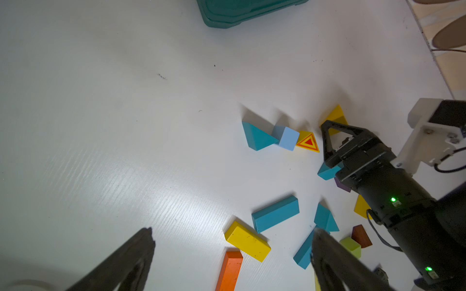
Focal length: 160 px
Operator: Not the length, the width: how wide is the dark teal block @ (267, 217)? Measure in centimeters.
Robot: 3.3 cm
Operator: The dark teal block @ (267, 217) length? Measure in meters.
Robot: 0.091 m
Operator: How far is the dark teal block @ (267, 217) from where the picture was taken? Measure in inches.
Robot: 11.1 in
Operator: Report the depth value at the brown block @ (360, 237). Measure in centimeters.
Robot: 37.7 cm
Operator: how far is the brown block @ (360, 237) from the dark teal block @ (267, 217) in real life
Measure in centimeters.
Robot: 26.6 cm
